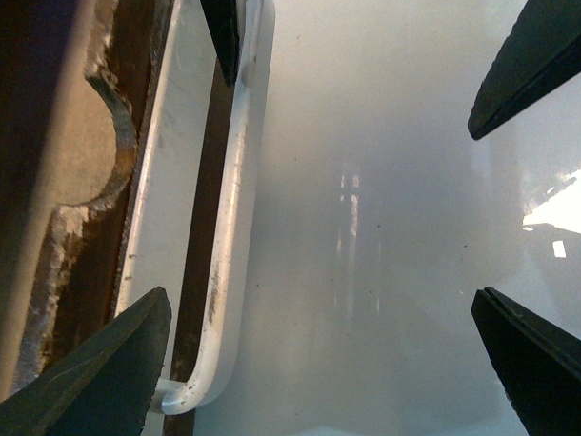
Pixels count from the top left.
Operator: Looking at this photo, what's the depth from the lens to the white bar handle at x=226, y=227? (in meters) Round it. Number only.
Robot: 0.11
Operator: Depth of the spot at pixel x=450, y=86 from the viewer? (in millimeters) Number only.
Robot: 283
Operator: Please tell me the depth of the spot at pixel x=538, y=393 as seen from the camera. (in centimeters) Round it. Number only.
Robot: 8
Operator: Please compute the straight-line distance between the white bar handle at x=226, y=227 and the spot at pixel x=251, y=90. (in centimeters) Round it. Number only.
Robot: 5
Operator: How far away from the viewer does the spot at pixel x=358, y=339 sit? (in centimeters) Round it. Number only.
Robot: 26
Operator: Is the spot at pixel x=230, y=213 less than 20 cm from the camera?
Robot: Yep
